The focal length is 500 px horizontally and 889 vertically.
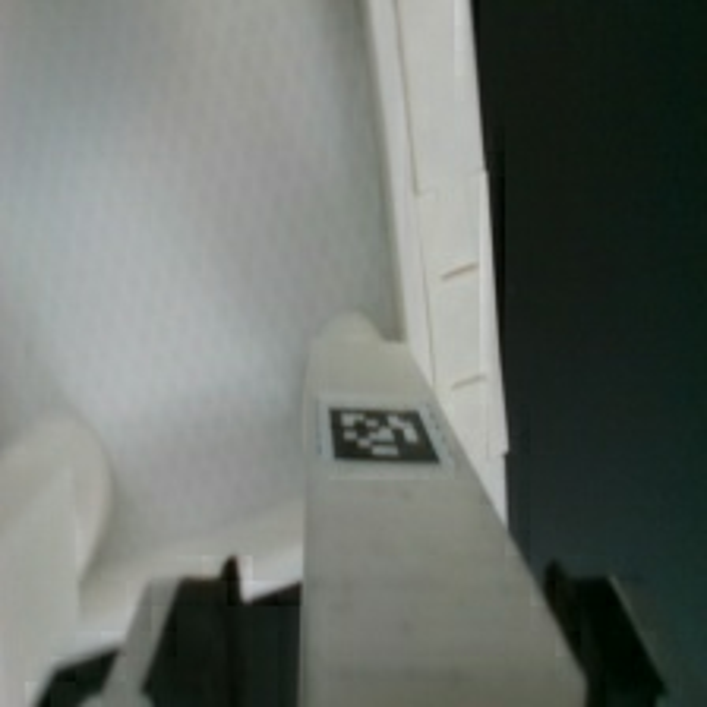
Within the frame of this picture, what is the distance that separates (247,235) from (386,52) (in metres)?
0.059

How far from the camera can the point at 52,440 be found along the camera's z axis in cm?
16.3

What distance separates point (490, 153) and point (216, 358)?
0.105 metres

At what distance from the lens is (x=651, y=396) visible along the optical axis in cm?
19.3

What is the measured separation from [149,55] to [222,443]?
0.250 feet

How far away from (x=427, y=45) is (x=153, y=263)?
9.8 centimetres

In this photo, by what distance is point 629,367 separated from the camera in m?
0.191

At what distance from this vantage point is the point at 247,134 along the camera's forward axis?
166mm

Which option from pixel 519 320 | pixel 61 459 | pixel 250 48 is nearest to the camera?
pixel 61 459

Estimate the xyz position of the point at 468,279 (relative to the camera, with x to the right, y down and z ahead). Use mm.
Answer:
(34, -12, 152)

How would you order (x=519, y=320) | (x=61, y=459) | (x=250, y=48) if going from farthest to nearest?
(x=519, y=320)
(x=250, y=48)
(x=61, y=459)

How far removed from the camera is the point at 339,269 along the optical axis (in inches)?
6.83

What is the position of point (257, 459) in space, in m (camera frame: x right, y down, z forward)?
(-0.036, 0.023, 0.179)

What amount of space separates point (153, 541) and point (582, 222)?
168 millimetres

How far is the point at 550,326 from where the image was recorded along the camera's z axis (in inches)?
7.32

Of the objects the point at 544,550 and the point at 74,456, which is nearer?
the point at 74,456

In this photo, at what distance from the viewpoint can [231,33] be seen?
16.1 centimetres

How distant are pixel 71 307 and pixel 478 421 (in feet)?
0.446

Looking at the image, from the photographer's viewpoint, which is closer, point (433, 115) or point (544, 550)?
point (433, 115)

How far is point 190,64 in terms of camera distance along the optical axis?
16.2 centimetres

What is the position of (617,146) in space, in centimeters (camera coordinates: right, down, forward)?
(9.3, -4.1, 18.0)

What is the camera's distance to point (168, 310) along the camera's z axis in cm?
17.0

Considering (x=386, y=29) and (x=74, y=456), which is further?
(x=74, y=456)
